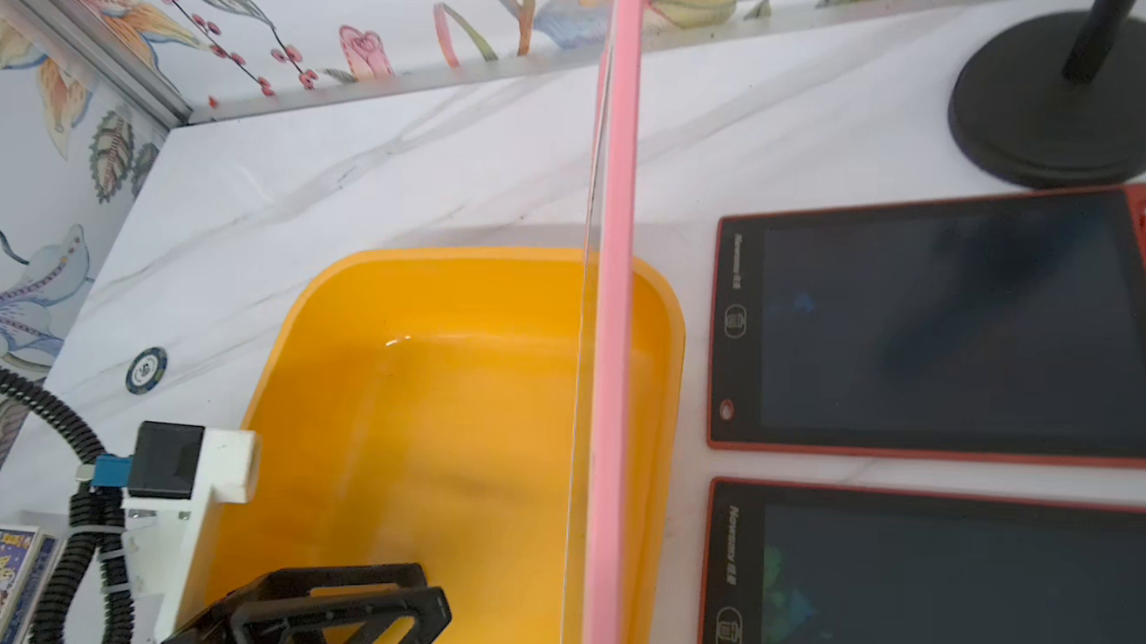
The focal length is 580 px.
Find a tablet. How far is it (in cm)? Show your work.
Location: (985, 327)
Edges: (968, 458), (980, 198)
Size in pixels = √((980 - 968)² + (458 - 198)²) = 260 px
Real size ≈ 14.2 cm
Distance from the camera = focal length · real size / size in pixels = 580 · 14.2 / 260 = 31.7 cm
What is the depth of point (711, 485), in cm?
31.3
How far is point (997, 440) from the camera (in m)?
0.282
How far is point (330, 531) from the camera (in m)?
0.369
